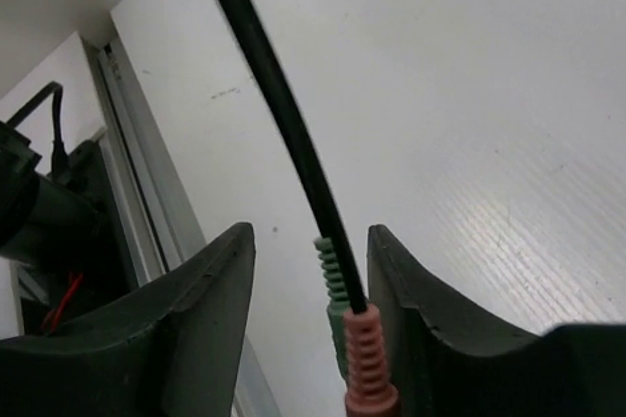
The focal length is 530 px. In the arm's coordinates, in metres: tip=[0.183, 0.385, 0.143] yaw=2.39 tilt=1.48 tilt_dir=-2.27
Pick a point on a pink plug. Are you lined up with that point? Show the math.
Pink plug: at (366, 367)
Spot straight below the gripper: (448, 345)
Gap right in the picture: about 0.032 m, ignoring height (the point only appears left of the landing spot because of the viewpoint)
Gap up in the picture: about -0.046 m
Picture right, in the arm's axes = (cos(yaw), sin(yaw)) = (cos(2.39), sin(2.39)) = (-0.731, 0.683)
Picture up, in the arm's axes = (-sin(yaw), cos(yaw)) = (-0.683, -0.731)
Move = gap right * picture right + gap up * picture up = 0.032 * (-0.731, 0.683) + (-0.046) * (-0.683, -0.731) = (0.008, 0.055) m
Goal = tip + move = (0.183, 0.385) + (0.008, 0.055) = (0.191, 0.440) m
Length of the move = sqrt(0.008^2 + 0.055^2) = 0.056 m
Lined up (within 0.02 m)? 0.056 >= 0.02, so no
